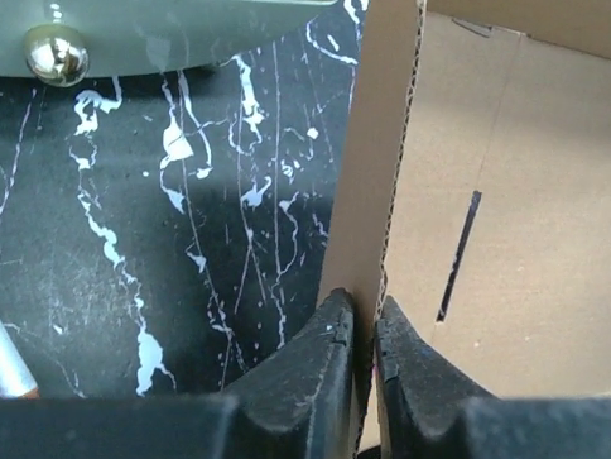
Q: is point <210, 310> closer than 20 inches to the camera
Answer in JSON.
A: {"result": true}
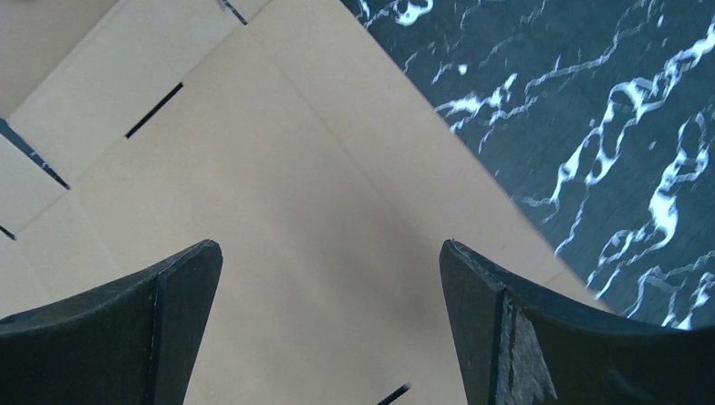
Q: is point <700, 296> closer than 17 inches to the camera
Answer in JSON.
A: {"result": true}
